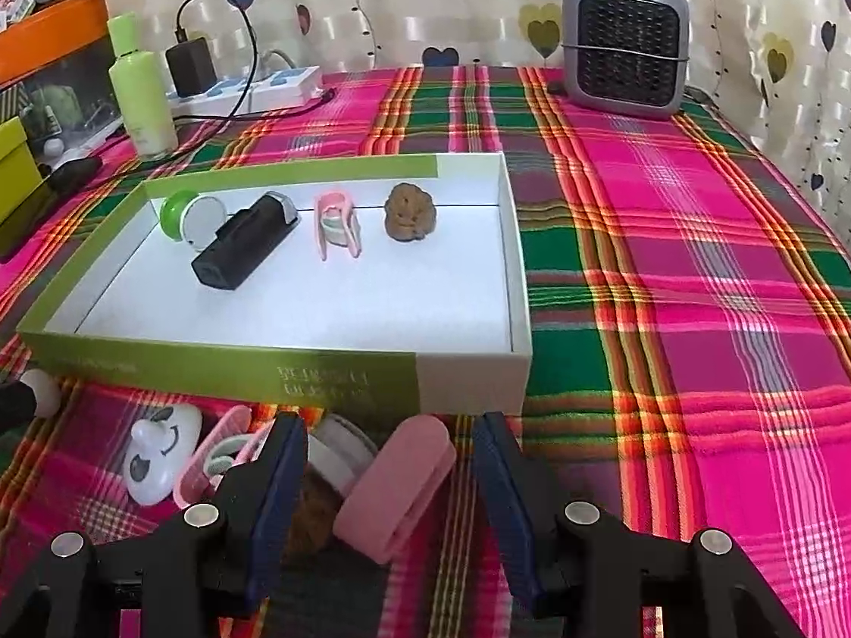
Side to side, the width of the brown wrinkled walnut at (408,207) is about 2.6 centimetres.
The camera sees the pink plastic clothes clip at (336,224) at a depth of 24.5 centimetres.
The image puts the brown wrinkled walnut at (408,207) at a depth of 23.2 centimetres.
